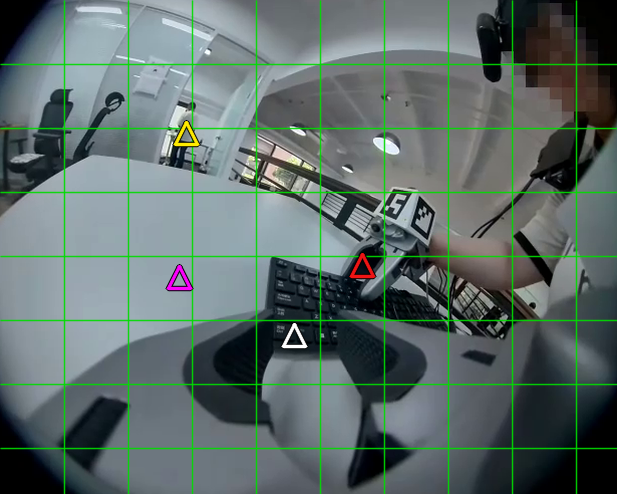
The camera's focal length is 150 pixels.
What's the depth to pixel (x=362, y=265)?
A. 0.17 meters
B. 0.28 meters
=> B
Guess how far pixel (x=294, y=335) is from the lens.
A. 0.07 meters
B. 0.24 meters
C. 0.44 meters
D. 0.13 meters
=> D
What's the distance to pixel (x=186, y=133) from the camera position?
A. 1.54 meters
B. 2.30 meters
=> B
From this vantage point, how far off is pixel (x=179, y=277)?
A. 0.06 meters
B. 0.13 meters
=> B
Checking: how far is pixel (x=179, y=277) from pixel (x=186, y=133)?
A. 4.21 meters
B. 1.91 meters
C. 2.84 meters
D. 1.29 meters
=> A
